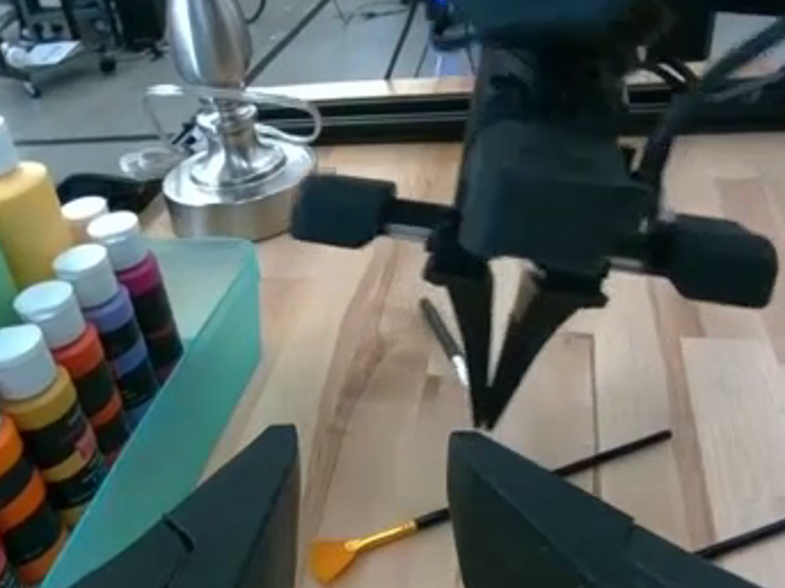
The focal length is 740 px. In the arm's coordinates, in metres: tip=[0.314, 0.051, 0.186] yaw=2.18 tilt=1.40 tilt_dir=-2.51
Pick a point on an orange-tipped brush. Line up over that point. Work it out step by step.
Orange-tipped brush: at (332, 552)
Where the gripper would land: below the picture
Gap right in the picture ≈ -0.021 m
Gap up in the picture ≈ 0.143 m
Picture right, in the arm's axes = (cos(yaw), sin(yaw)) = (cos(2.18), sin(2.18)) = (-0.572, 0.820)
Picture up, in the arm's axes = (-sin(yaw), cos(yaw)) = (-0.820, -0.572)
Move = gap right · picture right + gap up · picture up = -0.021 · (-0.572, 0.820) + 0.143 · (-0.820, -0.572) = (-0.105, -0.099) m
New position = tip + move = (0.314, 0.051) + (-0.105, -0.099) = (0.209, -0.048) m
Distance to move = √((-0.105)² + (-0.099)²) = 0.144 m
Lined up before the move (within 0.02 m)? 0.144 ≥ 0.02, so no
